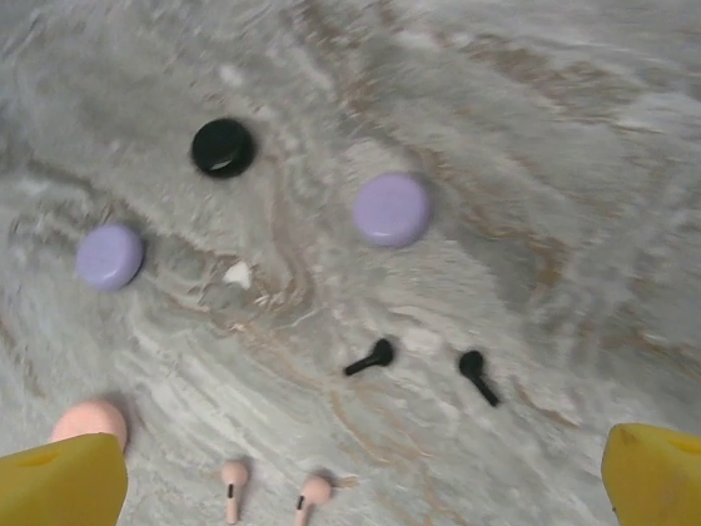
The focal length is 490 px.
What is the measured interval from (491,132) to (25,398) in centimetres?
37.4

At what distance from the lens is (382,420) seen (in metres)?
0.278

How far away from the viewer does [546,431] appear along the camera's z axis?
0.253m

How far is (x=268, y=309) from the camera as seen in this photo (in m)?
0.321

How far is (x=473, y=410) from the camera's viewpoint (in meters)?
0.267

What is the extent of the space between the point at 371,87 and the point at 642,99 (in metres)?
0.182

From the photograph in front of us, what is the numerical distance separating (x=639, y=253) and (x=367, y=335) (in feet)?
0.534

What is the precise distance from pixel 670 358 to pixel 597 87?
178 mm

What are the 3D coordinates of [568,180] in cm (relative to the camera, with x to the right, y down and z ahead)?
(13.5, -5.1, 29.8)

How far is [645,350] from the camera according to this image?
25.4 cm

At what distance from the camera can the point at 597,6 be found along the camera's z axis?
0.337m

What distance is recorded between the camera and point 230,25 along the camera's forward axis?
0.428 meters

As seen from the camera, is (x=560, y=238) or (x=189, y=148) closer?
(x=560, y=238)

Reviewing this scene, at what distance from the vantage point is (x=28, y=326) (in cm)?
37.0

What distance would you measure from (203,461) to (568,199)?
10.76 inches

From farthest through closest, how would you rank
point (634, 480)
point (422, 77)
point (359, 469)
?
point (422, 77) > point (359, 469) > point (634, 480)

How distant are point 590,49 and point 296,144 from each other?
8.41 inches

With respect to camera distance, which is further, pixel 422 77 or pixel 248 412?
pixel 422 77

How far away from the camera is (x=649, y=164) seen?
288 millimetres

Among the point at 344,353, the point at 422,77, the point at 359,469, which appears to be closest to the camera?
the point at 359,469

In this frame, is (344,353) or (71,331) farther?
(71,331)

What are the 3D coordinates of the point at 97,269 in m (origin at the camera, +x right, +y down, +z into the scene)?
(-0.180, 0.005, 0.349)

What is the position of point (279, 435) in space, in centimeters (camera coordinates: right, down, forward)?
(-4.2, 10.2, 29.0)
